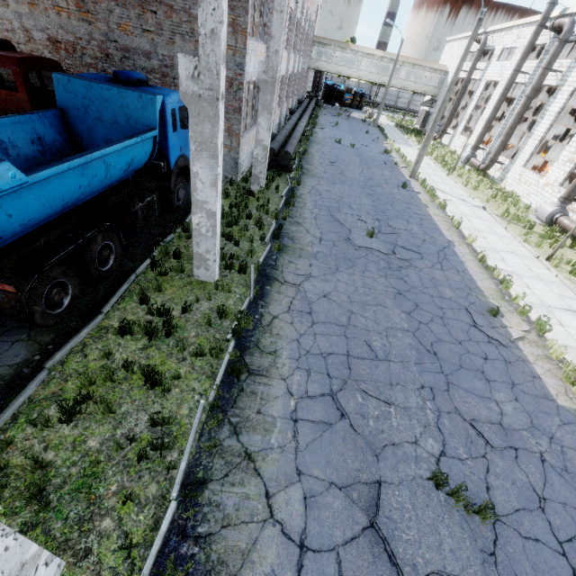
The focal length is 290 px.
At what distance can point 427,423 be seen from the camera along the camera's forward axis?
18.9 feet

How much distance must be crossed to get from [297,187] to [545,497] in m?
14.0

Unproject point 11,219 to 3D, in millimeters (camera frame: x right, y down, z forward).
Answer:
(-4486, -1116, 4668)

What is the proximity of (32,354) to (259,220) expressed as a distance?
755 centimetres

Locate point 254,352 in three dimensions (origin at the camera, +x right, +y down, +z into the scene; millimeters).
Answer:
(-744, 1418, 6348)

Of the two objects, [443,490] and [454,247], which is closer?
[443,490]

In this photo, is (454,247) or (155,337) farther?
(454,247)

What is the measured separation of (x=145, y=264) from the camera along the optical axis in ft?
25.9

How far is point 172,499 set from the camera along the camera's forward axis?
401 cm

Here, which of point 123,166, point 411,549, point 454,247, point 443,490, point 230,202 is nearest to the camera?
point 411,549

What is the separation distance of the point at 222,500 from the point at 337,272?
688cm

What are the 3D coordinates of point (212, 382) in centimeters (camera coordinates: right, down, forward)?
(-147, 184, 565)

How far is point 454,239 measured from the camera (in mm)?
13305

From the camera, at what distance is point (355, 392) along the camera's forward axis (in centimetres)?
590

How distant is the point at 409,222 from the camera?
13969mm

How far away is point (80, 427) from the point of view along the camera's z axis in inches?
182

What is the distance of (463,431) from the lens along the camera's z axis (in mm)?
5773

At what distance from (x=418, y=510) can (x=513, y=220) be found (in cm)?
1854

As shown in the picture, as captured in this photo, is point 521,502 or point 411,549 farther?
point 521,502

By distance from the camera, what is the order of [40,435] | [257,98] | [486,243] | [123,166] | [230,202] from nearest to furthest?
[40,435] → [123,166] → [230,202] → [486,243] → [257,98]

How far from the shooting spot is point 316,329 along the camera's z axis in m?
7.25

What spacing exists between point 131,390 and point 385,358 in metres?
5.45

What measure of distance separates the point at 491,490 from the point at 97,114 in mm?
12456
